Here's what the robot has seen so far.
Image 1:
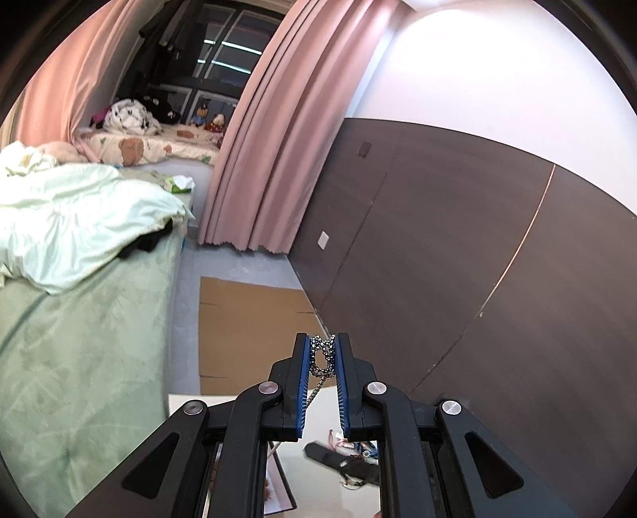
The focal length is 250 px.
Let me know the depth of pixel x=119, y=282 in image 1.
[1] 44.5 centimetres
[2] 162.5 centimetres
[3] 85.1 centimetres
1

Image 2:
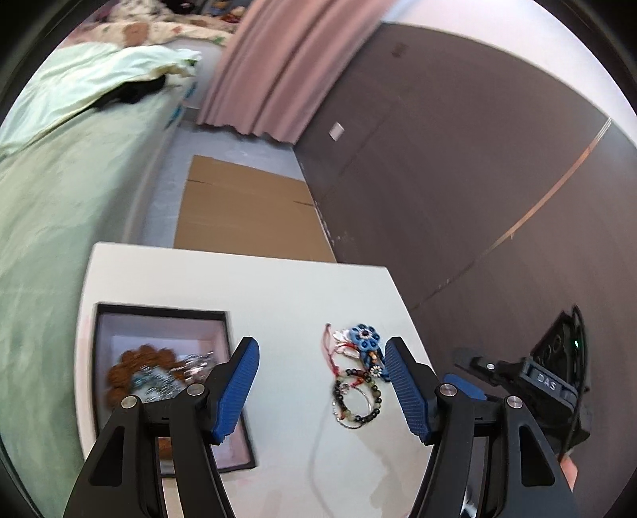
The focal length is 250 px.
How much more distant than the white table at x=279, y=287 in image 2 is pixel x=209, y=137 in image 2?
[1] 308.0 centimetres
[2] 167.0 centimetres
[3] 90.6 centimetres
3

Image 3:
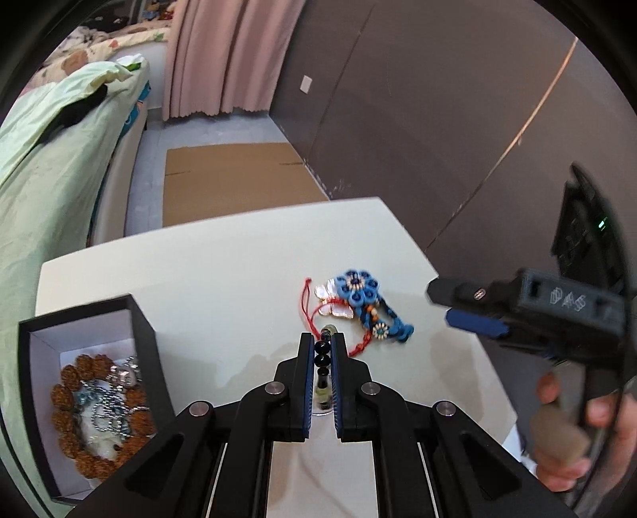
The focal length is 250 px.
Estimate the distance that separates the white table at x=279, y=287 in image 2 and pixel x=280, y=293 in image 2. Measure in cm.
0.8 centimetres

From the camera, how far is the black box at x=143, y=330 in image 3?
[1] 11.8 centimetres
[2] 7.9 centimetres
1

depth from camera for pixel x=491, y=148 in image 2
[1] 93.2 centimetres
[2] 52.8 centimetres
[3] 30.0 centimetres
2

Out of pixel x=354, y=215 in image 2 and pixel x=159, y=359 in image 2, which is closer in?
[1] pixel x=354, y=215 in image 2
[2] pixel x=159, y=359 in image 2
2

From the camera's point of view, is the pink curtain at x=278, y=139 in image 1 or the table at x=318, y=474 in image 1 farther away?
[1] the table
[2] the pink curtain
2

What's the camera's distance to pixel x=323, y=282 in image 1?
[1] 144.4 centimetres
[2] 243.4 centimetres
1

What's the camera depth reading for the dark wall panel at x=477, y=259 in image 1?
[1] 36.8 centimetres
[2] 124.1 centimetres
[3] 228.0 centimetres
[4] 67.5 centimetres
4

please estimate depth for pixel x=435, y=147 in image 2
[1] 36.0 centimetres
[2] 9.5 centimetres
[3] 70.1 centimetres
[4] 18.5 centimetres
3

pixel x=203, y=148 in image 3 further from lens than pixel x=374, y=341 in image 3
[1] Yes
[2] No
1

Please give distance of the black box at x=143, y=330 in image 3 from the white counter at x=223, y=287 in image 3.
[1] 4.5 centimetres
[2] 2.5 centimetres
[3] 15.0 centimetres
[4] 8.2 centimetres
4

